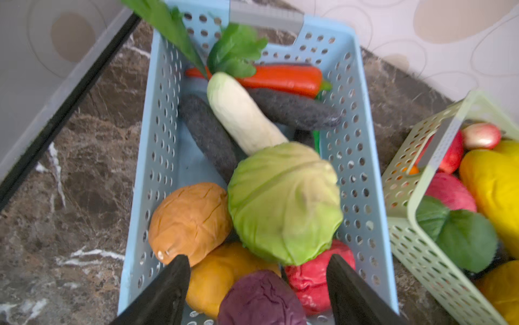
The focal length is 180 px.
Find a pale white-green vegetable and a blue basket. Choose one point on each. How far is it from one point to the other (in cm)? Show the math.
Pale white-green vegetable: pixel (253, 131), depth ≈ 19.4 cm
Blue basket: pixel (173, 165), depth ≈ 20.7 cm
Offset in the image plane ≈ 9.7 cm
Depth offset = 20.7 - 19.4 = 1.3 cm
Total distance = √(offset in the image plane² + depth offset²) = √(9.7² + 1.3²) = 9.8 cm
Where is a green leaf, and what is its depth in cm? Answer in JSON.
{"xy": [163, 18], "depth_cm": 15.9}
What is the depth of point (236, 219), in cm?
14.0
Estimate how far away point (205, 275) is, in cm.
15.2
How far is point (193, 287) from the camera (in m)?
0.151
